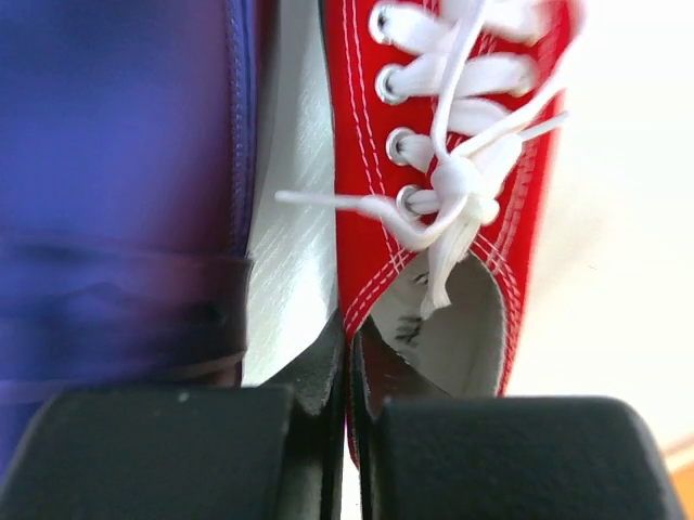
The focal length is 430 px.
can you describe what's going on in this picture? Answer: a gripper with dark jaws is at the edge of a red canvas shoe with white laces and white stitching. to the left is a shiny blue-purple item with a stitched edge and a band across it. they're on a pale surface, and there's a bit of orange in the bottom right corner.
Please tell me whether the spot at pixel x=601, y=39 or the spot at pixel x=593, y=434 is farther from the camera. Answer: spot at pixel x=601, y=39
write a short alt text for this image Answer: a dark gripper at the opening of a red lace-up shoe, next to a glossy blue-purple item.
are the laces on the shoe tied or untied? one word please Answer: tied
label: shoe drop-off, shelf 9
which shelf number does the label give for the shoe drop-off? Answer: shelf 9
